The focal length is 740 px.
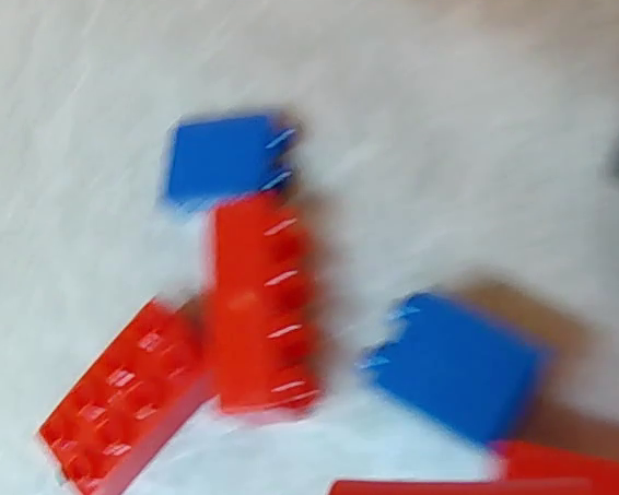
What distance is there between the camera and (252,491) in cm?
22.4

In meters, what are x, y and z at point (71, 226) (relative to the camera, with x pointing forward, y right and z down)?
(0.277, -0.094, -0.010)

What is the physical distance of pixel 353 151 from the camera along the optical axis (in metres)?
0.254

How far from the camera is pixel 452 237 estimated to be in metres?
0.234

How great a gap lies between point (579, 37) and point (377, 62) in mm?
74

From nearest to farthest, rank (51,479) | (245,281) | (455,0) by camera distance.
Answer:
(245,281), (51,479), (455,0)

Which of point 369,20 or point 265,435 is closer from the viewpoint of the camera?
point 265,435

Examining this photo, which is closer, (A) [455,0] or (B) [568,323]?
(B) [568,323]

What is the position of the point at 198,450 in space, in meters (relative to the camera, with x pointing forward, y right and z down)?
(0.233, -0.037, 0.065)

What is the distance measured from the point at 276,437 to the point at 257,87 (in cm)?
12.9

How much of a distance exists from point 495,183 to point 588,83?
0.052m

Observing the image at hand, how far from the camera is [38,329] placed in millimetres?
266

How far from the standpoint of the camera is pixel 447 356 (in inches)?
7.50

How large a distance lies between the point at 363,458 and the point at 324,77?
13.7 centimetres

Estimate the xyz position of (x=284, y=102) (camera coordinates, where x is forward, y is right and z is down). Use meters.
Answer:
(0.269, -0.010, -0.054)

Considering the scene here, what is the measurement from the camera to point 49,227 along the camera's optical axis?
0.280 metres

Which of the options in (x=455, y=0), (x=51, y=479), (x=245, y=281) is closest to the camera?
(x=245, y=281)

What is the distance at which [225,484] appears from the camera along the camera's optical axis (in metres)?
0.227

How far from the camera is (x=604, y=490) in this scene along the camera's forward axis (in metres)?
0.168

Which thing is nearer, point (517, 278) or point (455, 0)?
point (517, 278)

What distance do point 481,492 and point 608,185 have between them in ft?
0.579

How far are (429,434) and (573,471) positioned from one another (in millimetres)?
53

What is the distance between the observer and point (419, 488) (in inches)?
3.06
